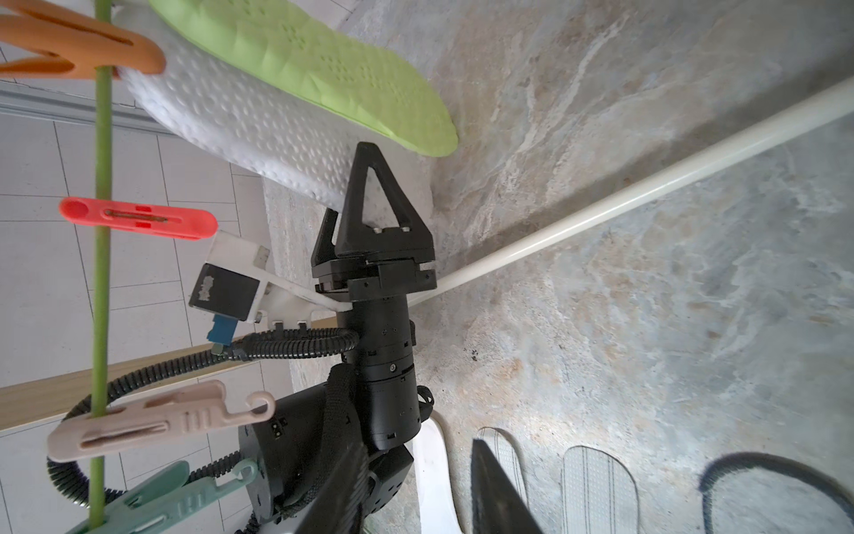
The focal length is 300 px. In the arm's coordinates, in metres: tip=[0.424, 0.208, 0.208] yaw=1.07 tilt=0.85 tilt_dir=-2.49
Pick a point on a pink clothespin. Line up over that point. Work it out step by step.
Pink clothespin: at (93, 442)
Spot straight below the gripper: (598, 328)
Gap right in the image ≈ -0.102 m
Gap up in the image ≈ -0.012 m
Image right, in the arm's axes = (cos(yaw), sin(yaw)) = (cos(1.07), sin(1.07)) = (0.480, 0.877)
Image up, in the arm's axes = (-sin(yaw), cos(yaw)) = (-0.877, 0.480)
Move = gap right × image right + gap up × image up = -0.102 × (0.480, 0.877) + (-0.012) × (-0.877, 0.480) = (-0.038, -0.095) m
Goal = tip + move = (0.424, 0.208) + (-0.038, -0.095) = (0.386, 0.113) m
Length of the move = √((-0.038)² + (-0.095)²) = 0.102 m
Lined up to begin with (within 0.02 m)? 0.102 ≥ 0.02, so no
